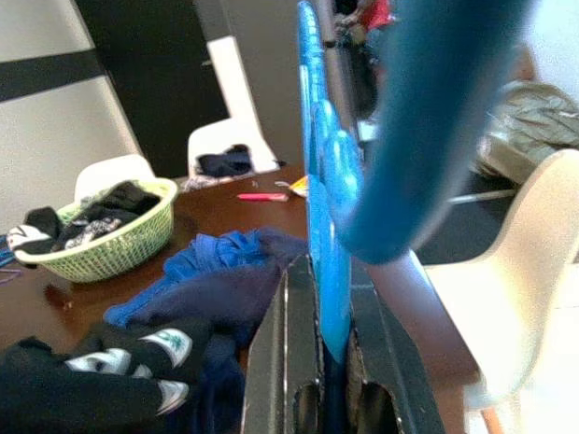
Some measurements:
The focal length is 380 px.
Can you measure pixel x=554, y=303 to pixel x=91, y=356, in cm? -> 63.5cm
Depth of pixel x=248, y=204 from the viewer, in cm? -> 81.8cm
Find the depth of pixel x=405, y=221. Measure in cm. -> 4.5cm
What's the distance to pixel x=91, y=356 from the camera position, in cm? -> 27.5cm
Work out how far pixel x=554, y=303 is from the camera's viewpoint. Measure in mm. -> 582mm
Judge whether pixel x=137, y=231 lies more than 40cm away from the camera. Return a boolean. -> true
